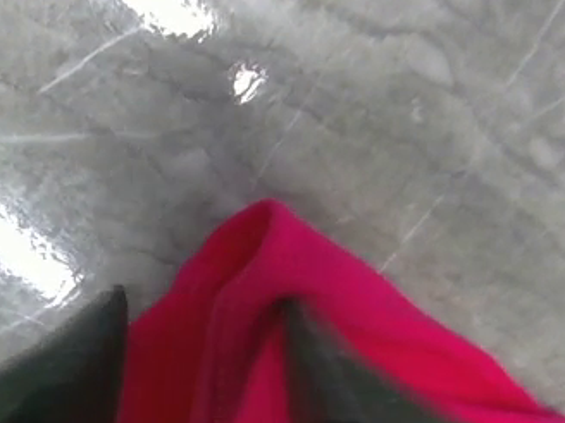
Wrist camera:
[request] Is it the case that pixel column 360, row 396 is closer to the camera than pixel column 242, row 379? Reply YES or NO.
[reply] YES.
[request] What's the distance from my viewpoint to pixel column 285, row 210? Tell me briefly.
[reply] About 16.9 cm from the camera.
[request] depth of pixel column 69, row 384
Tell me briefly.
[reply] 9.0 cm.
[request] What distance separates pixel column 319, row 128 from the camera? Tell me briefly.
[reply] Roughly 17.1 cm.
